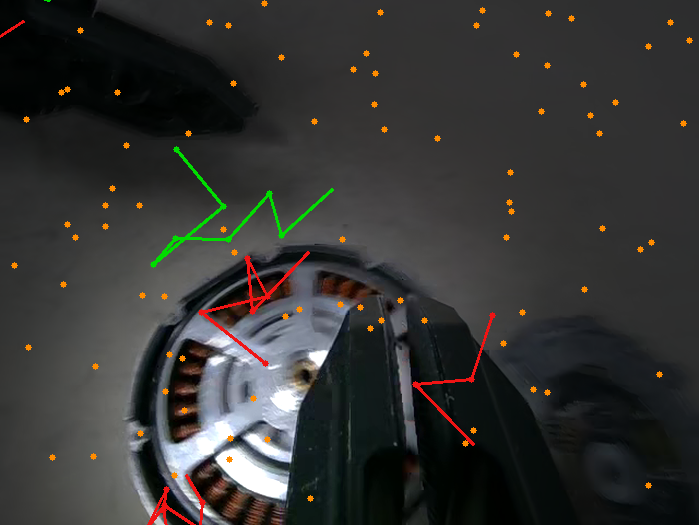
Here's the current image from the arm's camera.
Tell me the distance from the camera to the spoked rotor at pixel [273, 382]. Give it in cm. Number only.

12.3

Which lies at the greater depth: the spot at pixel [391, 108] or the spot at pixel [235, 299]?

spot at pixel [391, 108]

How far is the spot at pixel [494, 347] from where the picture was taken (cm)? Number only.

13.8

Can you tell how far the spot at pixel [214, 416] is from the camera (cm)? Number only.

11.9

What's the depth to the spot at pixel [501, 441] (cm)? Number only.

5.9

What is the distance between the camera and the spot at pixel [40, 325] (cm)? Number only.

14.8

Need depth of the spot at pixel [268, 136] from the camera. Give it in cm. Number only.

20.6

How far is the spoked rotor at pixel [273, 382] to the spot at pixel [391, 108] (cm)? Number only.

15.6

